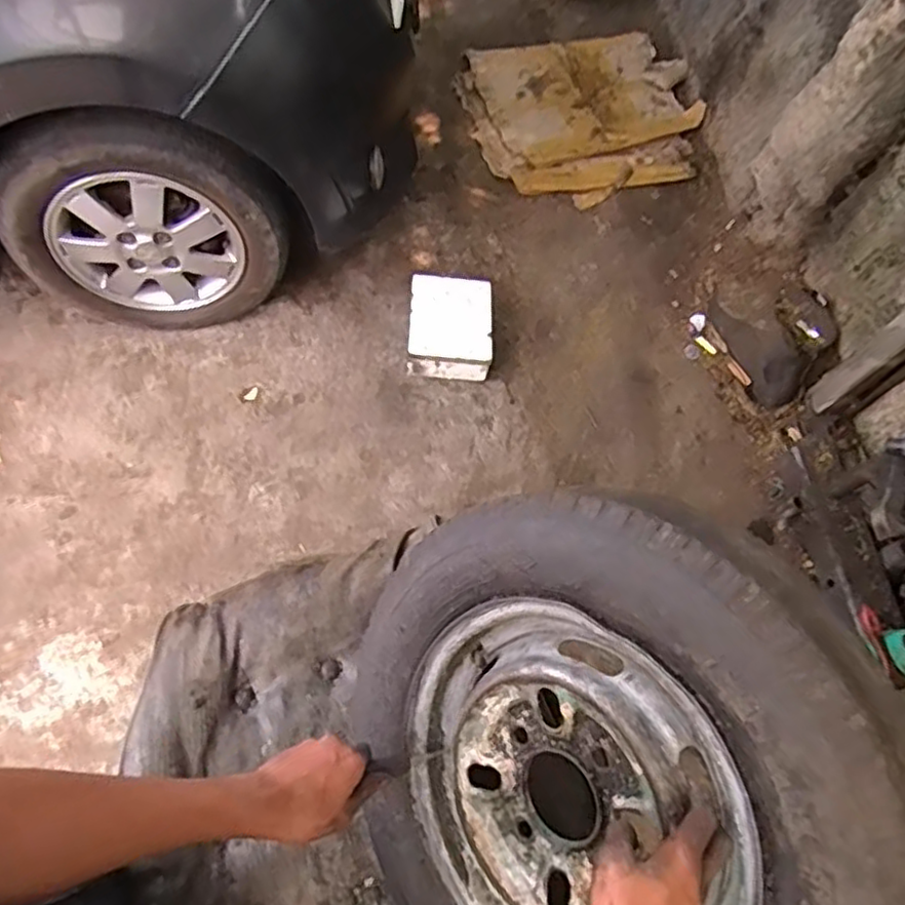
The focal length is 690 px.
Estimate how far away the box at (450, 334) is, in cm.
167.7
